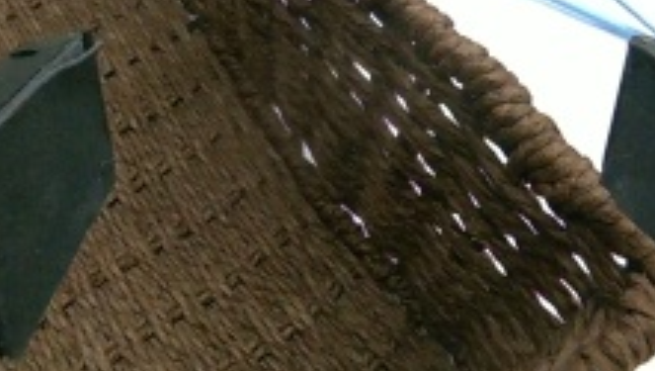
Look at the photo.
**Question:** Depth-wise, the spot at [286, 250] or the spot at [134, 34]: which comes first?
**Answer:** The spot at [286, 250].

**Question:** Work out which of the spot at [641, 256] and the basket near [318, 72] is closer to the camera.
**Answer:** The spot at [641, 256].

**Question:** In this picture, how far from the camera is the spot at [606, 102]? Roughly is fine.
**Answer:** 281 mm.

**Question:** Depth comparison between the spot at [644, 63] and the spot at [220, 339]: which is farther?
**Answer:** The spot at [220, 339].

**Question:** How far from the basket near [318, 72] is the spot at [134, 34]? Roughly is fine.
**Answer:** 116 mm.

